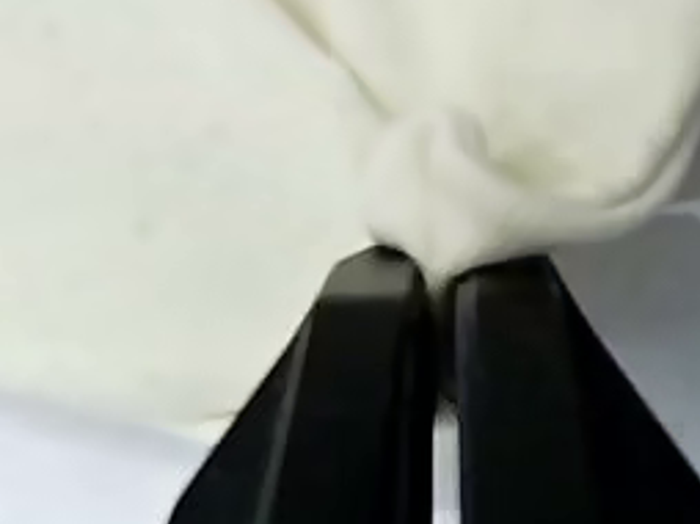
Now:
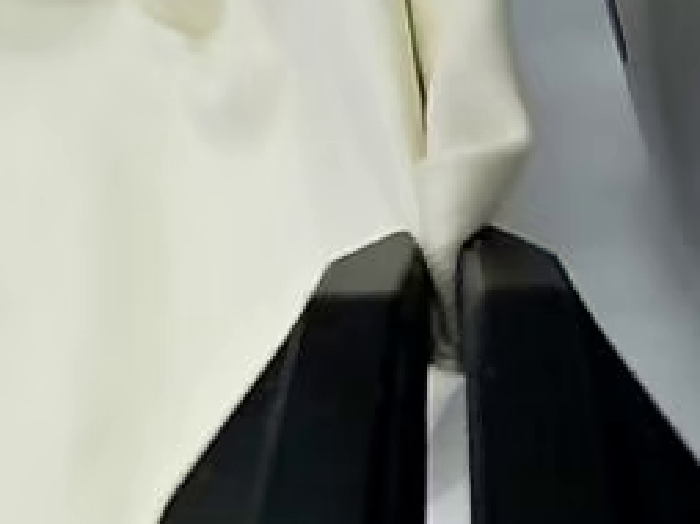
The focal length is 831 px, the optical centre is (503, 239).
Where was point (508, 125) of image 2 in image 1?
moved
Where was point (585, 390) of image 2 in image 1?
on the gripper
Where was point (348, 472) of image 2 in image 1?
on the gripper
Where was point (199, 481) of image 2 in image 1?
on the gripper
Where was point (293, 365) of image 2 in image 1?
on the gripper
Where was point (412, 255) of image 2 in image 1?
on the gripper
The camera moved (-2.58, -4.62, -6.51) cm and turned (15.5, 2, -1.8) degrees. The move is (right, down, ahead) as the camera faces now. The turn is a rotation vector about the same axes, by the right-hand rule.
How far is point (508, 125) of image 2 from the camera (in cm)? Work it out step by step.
Match in image 1: it moved, so can't triangulate
Estimated depth ≈ 9.2 cm
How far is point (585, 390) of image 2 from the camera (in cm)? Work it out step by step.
Match in image 1: it moves with the camera, so can't triangulate
Estimated depth ≈ 6.7 cm
